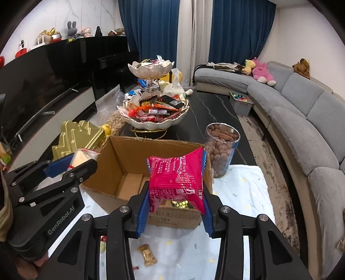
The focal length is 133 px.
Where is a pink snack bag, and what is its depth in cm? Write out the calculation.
Location: (177, 176)
Opposite edges: (149, 179), (202, 180)
Size in pixels = √((202 - 149)² + (180 - 179)²) = 53 px
True size ≈ 4.0 cm
Distance from the camera = focal length × true size / size in pixels = 133 × 4.0 / 53 = 10.0 cm
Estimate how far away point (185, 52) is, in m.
1.92
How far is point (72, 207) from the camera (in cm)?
7.0
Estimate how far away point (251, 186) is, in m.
0.36
